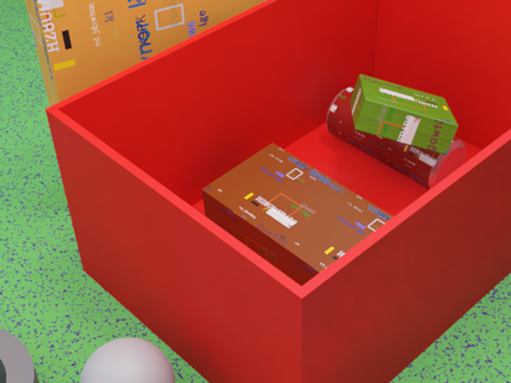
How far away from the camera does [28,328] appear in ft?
2.216

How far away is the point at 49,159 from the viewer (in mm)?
840

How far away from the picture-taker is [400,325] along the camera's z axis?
0.588 meters

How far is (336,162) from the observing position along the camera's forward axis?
81.9 cm

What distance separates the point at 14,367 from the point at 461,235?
32.6 cm

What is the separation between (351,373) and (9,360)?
240 millimetres

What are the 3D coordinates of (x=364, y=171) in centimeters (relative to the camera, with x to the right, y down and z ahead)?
(10.5, -1.9, 80.7)

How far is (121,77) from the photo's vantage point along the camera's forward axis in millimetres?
640

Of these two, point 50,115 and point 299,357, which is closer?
point 299,357

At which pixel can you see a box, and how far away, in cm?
(402,115), 70.1 cm

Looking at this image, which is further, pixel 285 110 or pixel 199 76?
pixel 285 110

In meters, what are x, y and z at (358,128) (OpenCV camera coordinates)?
(0.087, -0.054, 0.708)

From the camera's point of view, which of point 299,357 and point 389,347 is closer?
point 299,357

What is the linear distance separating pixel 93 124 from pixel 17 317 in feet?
0.573

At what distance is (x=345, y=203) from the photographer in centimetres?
70.2

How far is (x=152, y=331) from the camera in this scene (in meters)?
0.668

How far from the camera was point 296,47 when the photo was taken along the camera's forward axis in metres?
0.775

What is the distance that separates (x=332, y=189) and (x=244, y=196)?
0.075 m
